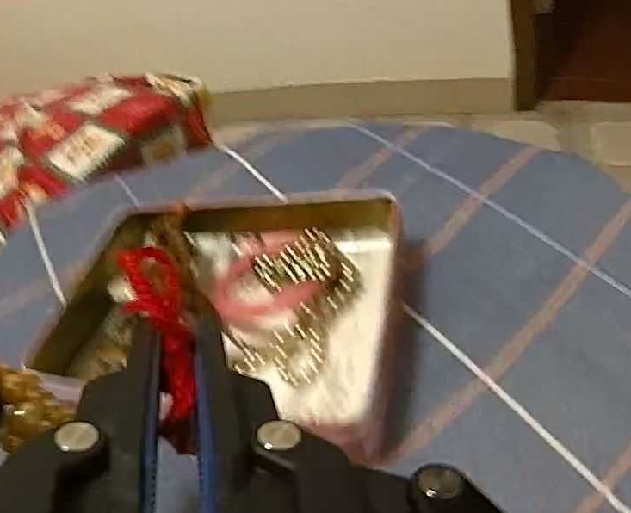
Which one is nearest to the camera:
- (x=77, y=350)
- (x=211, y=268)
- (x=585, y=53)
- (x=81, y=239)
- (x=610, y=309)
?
(x=610, y=309)

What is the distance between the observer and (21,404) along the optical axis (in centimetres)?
14.2

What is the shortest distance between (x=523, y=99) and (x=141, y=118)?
1.19 metres

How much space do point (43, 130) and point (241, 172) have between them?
34.2 centimetres

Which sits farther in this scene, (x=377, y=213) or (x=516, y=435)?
(x=377, y=213)

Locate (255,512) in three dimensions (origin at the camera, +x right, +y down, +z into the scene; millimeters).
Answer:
(-7, 39, 73)

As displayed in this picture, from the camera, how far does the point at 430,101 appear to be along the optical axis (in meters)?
1.48

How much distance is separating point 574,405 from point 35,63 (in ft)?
6.66

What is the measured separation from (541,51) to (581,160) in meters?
1.52

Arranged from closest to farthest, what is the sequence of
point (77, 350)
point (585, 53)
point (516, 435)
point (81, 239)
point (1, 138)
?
point (516, 435) → point (77, 350) → point (81, 239) → point (1, 138) → point (585, 53)

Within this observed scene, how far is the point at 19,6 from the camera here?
1.50 m

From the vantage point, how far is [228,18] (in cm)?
141.8

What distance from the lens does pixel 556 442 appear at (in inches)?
8.86

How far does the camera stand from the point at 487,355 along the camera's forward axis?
10.62 inches

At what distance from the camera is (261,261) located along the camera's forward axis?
33.0 cm

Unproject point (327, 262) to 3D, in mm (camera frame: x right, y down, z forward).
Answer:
(7, 3, 310)

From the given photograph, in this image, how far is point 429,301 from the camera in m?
0.30

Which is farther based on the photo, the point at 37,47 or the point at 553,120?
the point at 37,47

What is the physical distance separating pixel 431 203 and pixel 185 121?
0.41 meters

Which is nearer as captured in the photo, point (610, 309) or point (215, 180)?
point (610, 309)

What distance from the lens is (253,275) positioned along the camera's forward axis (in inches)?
12.89

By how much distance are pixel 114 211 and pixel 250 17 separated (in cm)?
117.1

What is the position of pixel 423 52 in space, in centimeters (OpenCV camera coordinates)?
(32.6, -54.5, 137.4)
